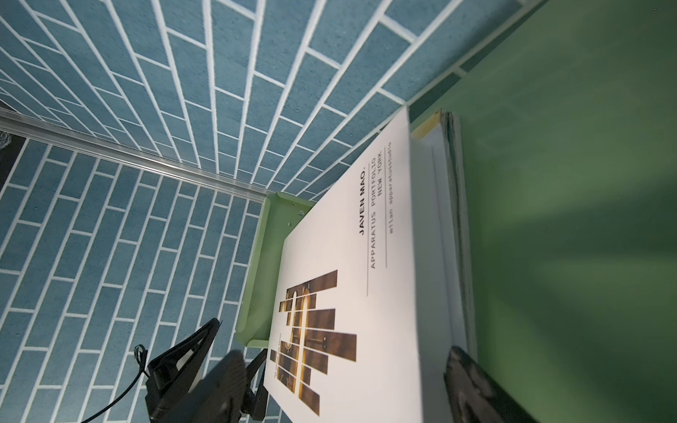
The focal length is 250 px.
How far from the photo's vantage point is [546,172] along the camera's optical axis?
0.366 feet

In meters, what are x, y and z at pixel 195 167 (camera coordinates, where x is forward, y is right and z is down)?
(0.629, -0.359, -0.102)

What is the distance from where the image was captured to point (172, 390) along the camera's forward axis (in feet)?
0.74

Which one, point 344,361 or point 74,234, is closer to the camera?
point 344,361

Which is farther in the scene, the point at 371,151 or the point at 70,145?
the point at 70,145

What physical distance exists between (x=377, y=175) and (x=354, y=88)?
163 mm

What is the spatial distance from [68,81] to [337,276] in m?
0.48

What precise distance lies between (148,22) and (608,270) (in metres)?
0.37

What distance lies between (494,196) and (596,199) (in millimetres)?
41

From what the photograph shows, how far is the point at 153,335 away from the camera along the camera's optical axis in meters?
0.56

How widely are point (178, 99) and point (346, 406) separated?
16.13 inches

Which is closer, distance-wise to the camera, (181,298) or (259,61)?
(259,61)

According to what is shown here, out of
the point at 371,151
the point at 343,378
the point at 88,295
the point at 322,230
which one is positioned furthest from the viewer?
the point at 88,295

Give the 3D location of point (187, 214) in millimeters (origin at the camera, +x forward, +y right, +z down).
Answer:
(629, -382, 10)

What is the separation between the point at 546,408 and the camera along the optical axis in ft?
0.30

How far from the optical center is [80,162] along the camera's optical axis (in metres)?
0.56

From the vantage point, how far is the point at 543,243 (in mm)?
105

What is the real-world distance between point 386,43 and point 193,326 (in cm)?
67.4

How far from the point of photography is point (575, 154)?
0.10 m

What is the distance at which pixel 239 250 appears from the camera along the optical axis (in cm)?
66.6

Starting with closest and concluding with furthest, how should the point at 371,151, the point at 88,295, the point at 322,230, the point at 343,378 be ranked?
1. the point at 343,378
2. the point at 371,151
3. the point at 322,230
4. the point at 88,295

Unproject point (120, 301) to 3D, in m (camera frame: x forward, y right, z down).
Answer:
(0.548, -0.484, 0.187)

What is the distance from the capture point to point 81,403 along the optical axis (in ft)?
1.63
